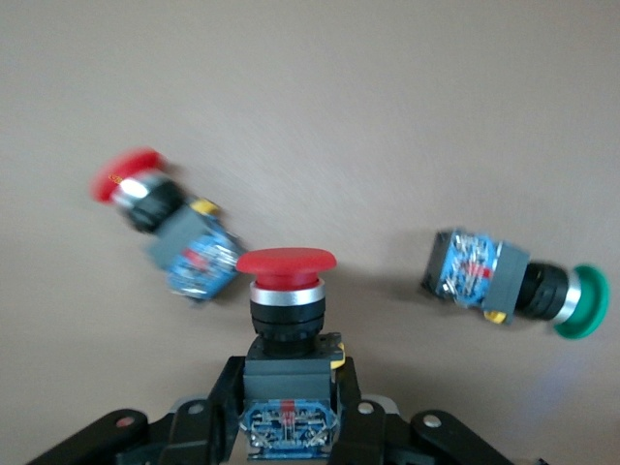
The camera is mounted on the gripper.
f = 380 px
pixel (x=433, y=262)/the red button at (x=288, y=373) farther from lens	pixel (x=433, y=262)
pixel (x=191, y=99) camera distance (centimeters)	20.6
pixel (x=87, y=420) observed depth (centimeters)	20.9
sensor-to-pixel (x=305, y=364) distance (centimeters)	13.3
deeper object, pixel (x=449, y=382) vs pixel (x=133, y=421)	pixel (x=449, y=382)
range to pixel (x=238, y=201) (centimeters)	20.7
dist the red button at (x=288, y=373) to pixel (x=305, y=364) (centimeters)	0.7
